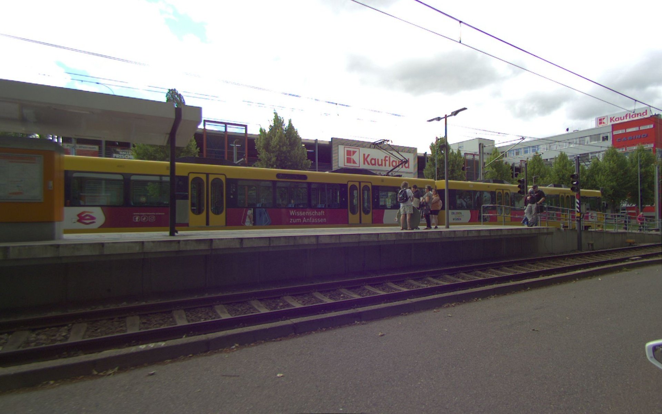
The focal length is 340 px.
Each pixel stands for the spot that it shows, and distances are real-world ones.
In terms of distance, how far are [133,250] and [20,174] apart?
280 centimetres

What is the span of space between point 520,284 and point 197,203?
13515mm

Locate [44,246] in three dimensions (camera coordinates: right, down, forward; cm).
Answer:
(-459, 56, 540)

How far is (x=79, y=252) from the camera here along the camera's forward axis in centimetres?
563

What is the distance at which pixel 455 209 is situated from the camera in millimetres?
20277

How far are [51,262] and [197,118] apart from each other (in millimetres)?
3643

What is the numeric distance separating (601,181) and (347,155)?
4067 centimetres

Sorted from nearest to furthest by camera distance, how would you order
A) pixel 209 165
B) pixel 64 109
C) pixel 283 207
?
pixel 64 109
pixel 209 165
pixel 283 207

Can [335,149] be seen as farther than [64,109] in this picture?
Yes

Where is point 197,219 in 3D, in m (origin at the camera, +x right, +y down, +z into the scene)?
(-5.36, 0.40, 13.35)

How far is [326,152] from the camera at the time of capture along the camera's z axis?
5484 centimetres

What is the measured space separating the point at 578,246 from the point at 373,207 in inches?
370

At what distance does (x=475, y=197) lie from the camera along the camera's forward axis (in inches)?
923

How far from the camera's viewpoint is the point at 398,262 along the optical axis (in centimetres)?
1019

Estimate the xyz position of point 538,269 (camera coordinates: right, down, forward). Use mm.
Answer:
(5364, 1521, 8910)

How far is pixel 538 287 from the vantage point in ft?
22.1

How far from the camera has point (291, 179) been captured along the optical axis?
49.8 ft

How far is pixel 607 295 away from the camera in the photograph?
20.4 feet

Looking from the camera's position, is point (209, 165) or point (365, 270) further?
point (209, 165)

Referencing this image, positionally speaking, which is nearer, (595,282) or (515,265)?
(595,282)

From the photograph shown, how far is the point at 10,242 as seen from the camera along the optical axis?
17.3ft

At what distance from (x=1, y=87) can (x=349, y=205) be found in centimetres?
1533

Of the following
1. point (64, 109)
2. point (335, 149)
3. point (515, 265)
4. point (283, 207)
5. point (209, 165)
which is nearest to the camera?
point (64, 109)
